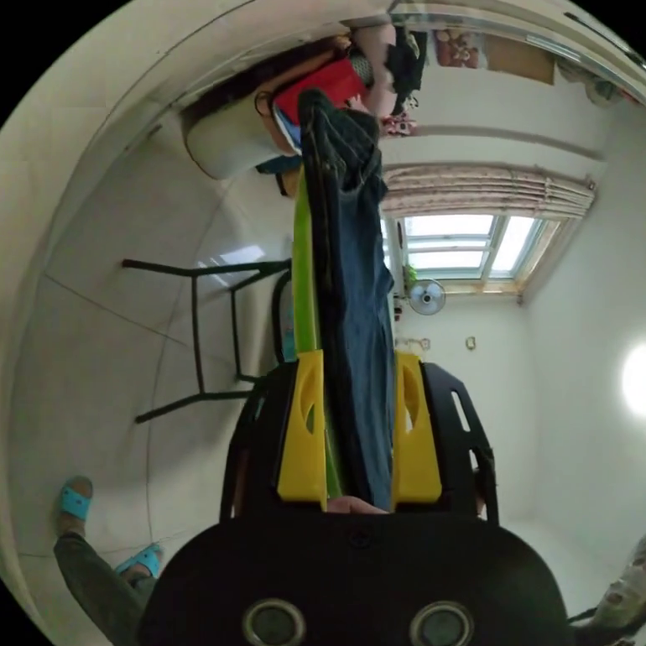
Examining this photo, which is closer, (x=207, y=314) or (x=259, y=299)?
(x=207, y=314)

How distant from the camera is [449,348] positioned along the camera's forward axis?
349.8cm

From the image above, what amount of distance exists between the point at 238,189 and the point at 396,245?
2.163 metres

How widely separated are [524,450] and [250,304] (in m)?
4.433

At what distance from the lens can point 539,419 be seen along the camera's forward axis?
100.92 inches

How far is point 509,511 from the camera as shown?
2.276m

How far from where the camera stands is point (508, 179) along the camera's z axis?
1.498m

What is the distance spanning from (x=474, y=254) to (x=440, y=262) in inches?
22.40

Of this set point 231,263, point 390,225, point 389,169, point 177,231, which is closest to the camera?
point 177,231

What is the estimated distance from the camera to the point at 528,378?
2835mm

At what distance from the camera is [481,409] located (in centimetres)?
299.1

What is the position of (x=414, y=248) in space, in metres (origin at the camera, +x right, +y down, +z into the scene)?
(1.335, -1.140, 3.277)

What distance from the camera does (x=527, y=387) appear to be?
2.809 m

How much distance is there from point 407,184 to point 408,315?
8.081ft

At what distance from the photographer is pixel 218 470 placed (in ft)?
3.581

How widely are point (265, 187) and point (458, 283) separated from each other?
3.403m

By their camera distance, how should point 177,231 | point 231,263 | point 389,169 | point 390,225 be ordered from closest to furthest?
1. point 177,231
2. point 231,263
3. point 389,169
4. point 390,225

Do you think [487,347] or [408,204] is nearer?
[408,204]

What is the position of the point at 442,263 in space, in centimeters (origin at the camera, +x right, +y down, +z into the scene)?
(190.6, -101.4, 347.7)

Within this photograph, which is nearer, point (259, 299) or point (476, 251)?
point (259, 299)

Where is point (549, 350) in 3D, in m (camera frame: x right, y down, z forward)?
(3.352, 0.273, 2.443)

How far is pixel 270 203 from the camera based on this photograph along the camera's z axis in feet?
5.639

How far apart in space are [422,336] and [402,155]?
2805mm
